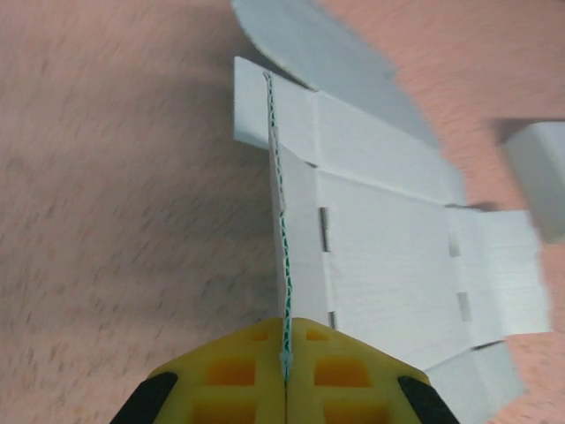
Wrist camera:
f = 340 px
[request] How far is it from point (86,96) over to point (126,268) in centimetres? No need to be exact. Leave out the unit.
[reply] 13
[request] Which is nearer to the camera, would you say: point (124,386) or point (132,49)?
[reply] point (124,386)
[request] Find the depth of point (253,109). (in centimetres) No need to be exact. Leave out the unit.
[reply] 15
